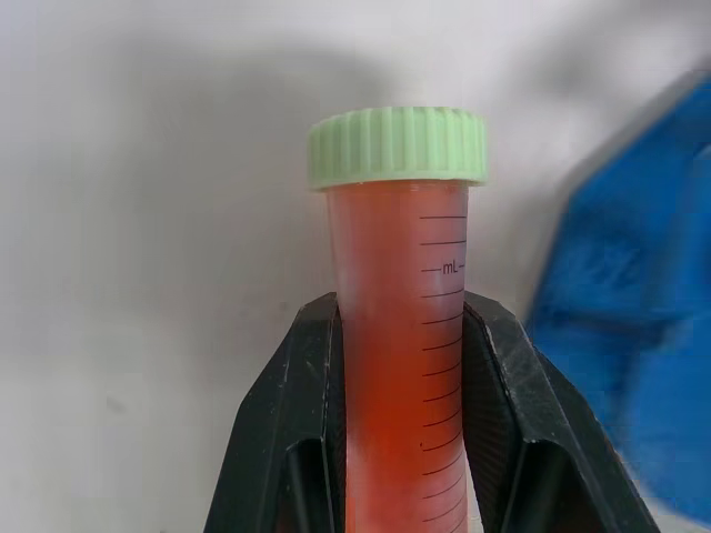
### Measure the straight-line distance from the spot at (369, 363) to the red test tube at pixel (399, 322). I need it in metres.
0.010m

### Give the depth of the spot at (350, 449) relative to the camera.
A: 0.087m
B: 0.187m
A

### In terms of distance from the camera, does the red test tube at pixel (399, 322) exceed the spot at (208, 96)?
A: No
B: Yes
A

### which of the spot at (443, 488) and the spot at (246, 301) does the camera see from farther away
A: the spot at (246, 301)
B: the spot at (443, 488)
A

